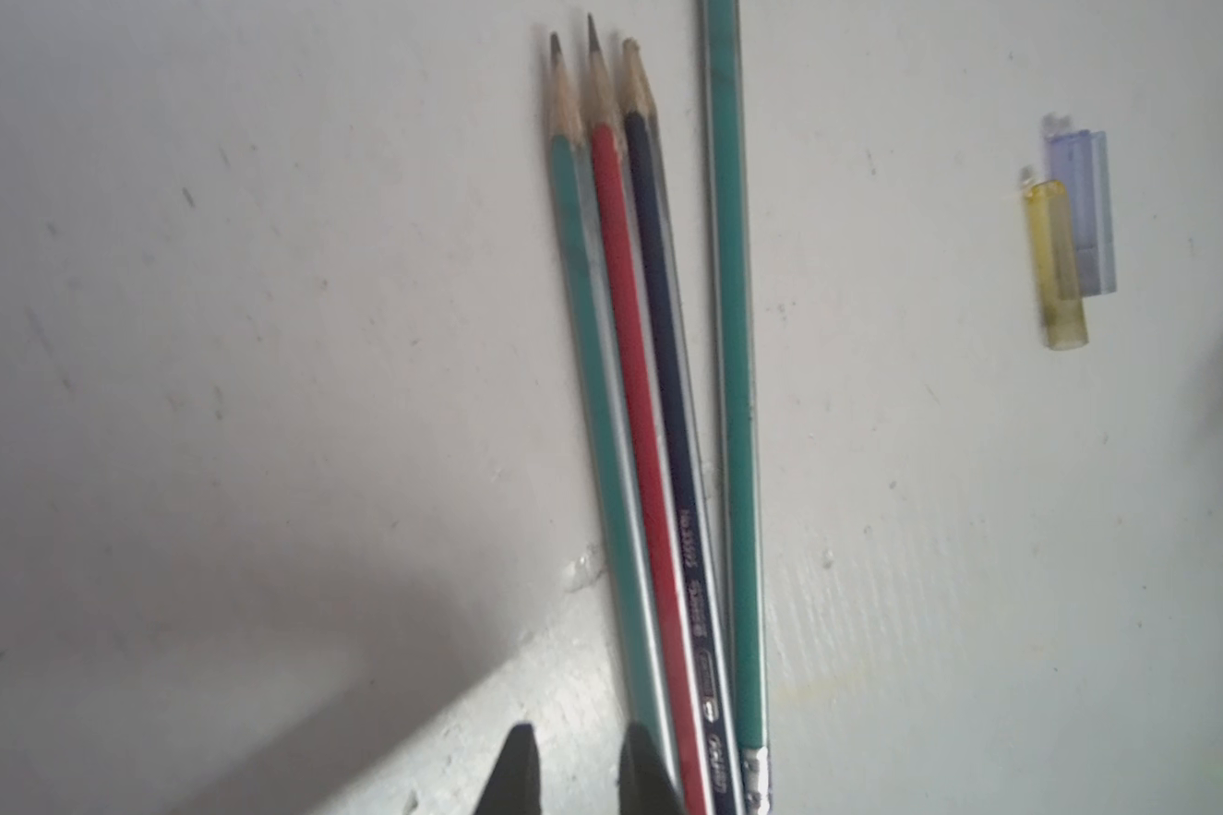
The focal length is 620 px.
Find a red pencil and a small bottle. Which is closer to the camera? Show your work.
Red pencil: at (604, 116), depth ≈ 11.9 cm
Small bottle: at (1047, 197), depth ≈ 19.3 cm
Comparison: 11.9 < 19.3
Closer: red pencil
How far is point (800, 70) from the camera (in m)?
0.146
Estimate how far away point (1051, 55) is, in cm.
19.8
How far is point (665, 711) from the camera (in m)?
0.128
